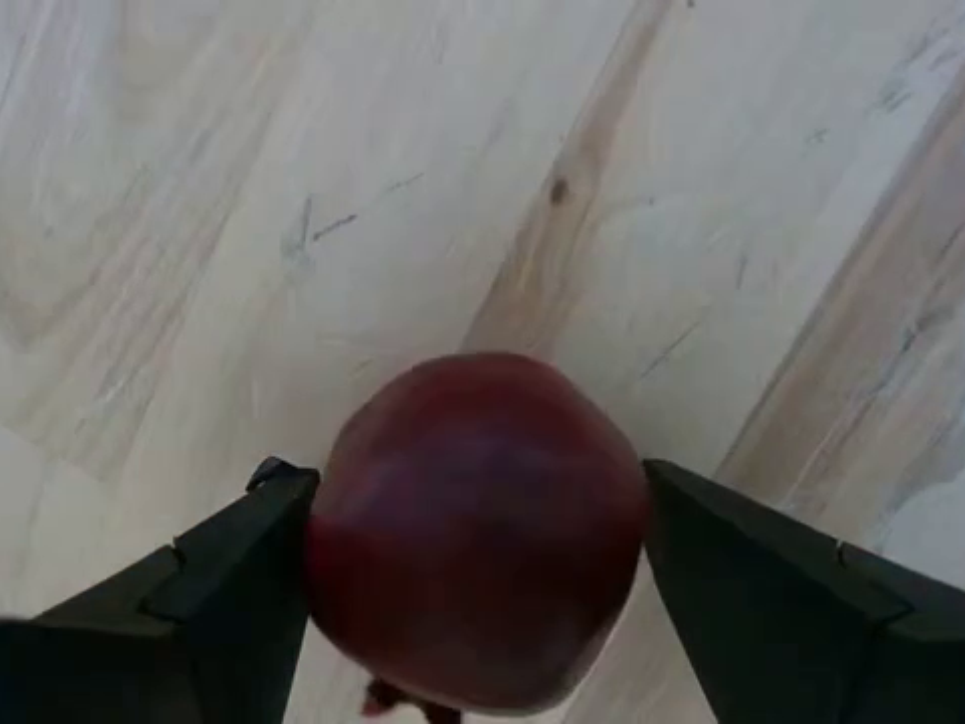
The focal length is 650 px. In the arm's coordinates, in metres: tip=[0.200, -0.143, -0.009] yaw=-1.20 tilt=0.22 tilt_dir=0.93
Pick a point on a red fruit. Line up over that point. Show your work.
Red fruit: at (477, 531)
Spot straight below the gripper: (477, 482)
Offset right in the picture: about 0.001 m
Offset up in the picture: about 0.004 m
Picture right, in the arm's axes = (cos(yaw), sin(yaw)) = (cos(-1.20), sin(-1.20)) = (0.362, -0.932)
Picture up, in the arm's axes = (-sin(yaw), cos(yaw)) = (0.932, 0.362)
Move = offset right * picture right + offset up * picture up = 0.001 * (0.362, -0.932) + 0.004 * (0.932, 0.362) = (0.004, 0.001) m
Goal = tip + move = (0.200, -0.143) + (0.004, 0.001) = (0.204, -0.142) m
Length of the move = sqrt(0.004^2 + 0.001^2) = 0.004 m
Lined up to begin with (within 0.02 m)? 0.004 < 0.02, so yes
